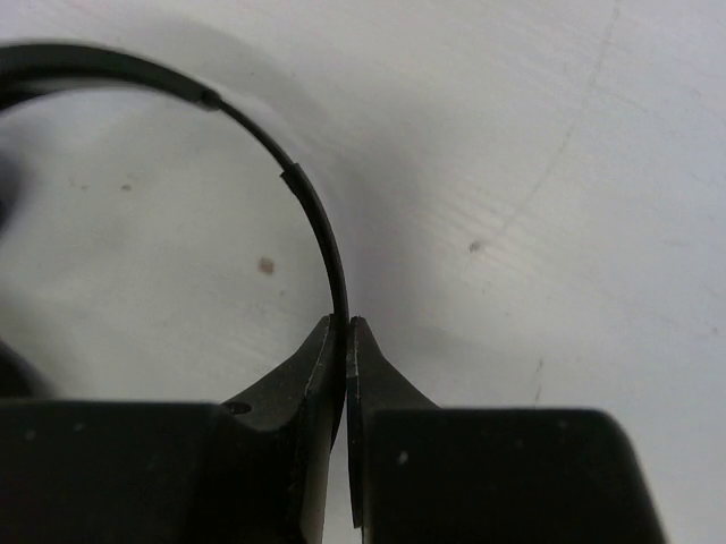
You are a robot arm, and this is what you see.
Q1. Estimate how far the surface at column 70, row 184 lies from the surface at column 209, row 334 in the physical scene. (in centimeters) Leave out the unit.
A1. 7.3

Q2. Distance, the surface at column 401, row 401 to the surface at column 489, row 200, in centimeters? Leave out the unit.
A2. 9.7

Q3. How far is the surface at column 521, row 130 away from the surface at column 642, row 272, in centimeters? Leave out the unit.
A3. 6.7

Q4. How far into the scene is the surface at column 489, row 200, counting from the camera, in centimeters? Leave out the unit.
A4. 15.4

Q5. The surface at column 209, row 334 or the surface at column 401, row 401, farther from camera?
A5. surface at column 209, row 334

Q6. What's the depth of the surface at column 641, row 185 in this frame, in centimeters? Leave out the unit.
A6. 15.1

